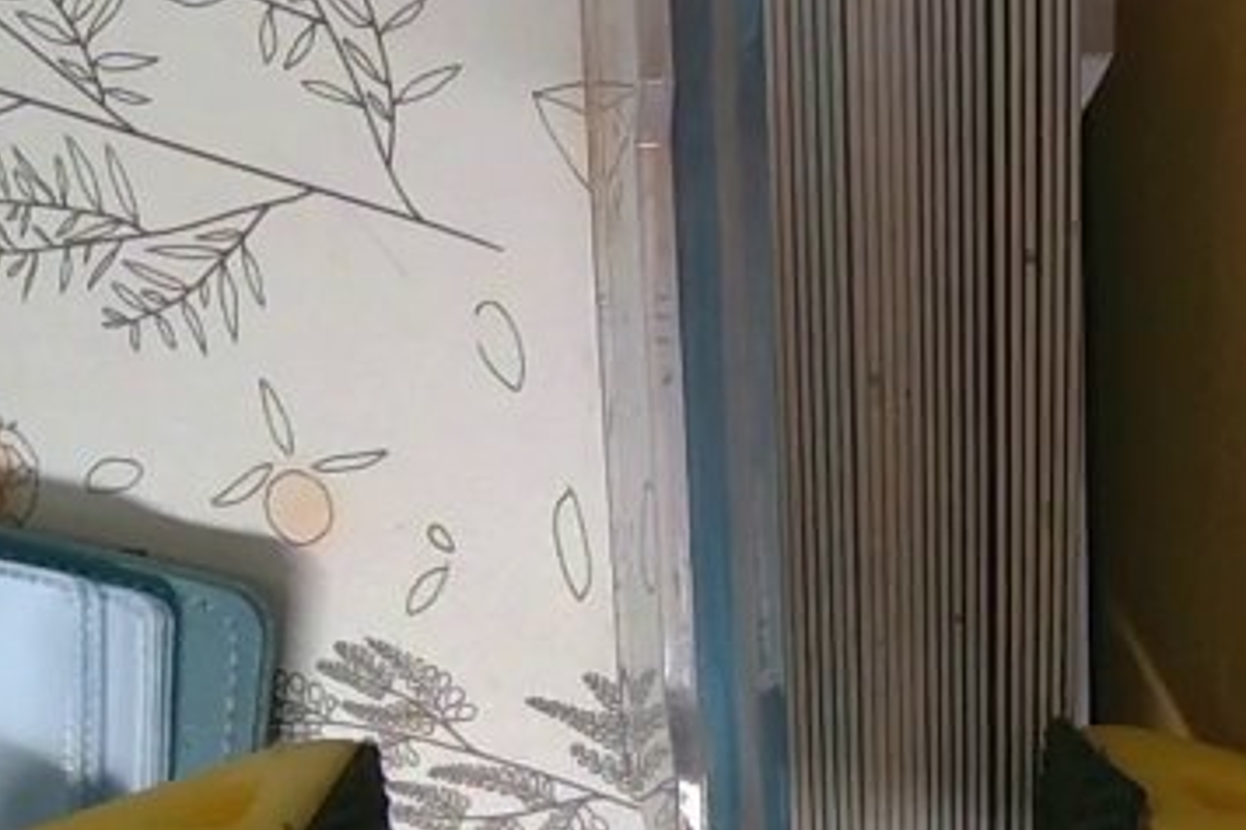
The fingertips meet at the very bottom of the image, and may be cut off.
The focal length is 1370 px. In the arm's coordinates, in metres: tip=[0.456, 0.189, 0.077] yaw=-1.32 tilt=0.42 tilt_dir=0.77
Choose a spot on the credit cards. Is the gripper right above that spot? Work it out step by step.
Credit cards: pixel (918, 453)
Going straight down, the gripper lands at: (728, 772)
Gap right in the picture ≈ 0.013 m
Gap up in the picture ≈ 0.024 m
Picture right, in the arm's axes = (cos(yaw), sin(yaw)) = (cos(-1.32), sin(-1.32)) = (0.248, -0.969)
Picture up, in the arm's axes = (-sin(yaw), cos(yaw)) = (0.969, 0.248)
Move = gap right × picture right + gap up × picture up = 0.013 × (0.248, -0.969) + 0.024 × (0.969, 0.248) = (0.026, -0.007) m
Goal = tip + move = (0.456, 0.189) + (0.026, -0.007) = (0.482, 0.182) m
Length of the move = √(0.026² + (-0.007)²) = 0.027 m
Lined up (within 0.02 m)? 0.027 ≥ 0.02, so no
